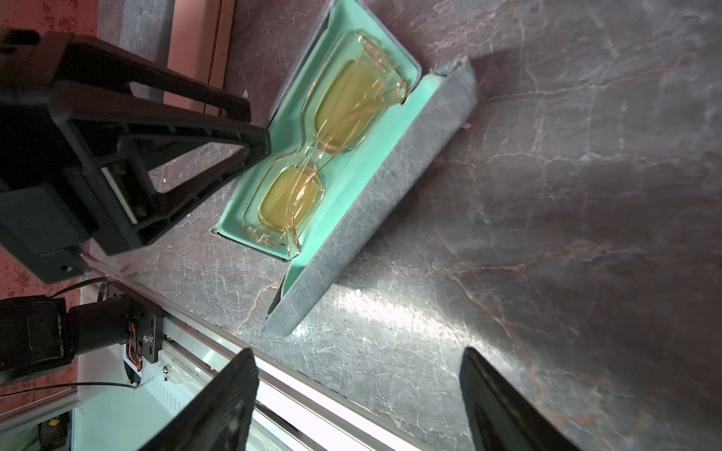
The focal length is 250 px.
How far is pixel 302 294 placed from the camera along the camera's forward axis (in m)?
0.138

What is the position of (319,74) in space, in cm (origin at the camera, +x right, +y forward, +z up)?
(-2.1, 14.4, 7.8)

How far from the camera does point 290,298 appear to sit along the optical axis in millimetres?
139

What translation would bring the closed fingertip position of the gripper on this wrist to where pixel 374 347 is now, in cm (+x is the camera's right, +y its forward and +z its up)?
(1.2, 8.5, -3.3)

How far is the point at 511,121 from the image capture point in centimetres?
13.7

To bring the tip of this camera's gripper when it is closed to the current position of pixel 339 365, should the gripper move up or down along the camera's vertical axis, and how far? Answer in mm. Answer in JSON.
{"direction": "down", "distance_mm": 54}

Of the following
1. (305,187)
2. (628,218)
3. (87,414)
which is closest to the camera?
(628,218)

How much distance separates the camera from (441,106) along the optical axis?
0.100 m

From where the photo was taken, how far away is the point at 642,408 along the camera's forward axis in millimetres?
111

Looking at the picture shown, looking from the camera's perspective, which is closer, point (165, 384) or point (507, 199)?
point (507, 199)

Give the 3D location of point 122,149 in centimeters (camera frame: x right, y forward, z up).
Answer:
(-9.2, 9.9, 2.6)

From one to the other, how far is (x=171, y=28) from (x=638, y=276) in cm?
43.3

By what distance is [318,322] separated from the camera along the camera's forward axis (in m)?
0.207

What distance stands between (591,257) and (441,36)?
0.463ft

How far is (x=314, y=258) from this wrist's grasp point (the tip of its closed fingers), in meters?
0.052

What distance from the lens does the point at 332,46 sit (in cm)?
13.8

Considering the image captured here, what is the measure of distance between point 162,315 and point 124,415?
227mm

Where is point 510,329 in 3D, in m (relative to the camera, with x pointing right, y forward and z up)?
(0.083, 0.137, -0.054)

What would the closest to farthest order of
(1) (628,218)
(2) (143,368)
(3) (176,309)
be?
(1) (628,218) < (3) (176,309) < (2) (143,368)

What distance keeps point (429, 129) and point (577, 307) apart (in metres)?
0.109

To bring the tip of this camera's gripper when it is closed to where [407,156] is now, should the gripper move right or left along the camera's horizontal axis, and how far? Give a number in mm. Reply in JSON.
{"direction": "right", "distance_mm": 21}

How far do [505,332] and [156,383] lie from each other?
45.2cm

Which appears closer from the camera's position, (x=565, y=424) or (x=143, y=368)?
(x=565, y=424)

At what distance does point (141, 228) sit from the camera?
12.1 centimetres

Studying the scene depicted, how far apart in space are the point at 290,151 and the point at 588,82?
16.1 cm

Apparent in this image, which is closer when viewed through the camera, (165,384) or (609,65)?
(609,65)

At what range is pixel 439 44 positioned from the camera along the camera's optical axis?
0.157 meters
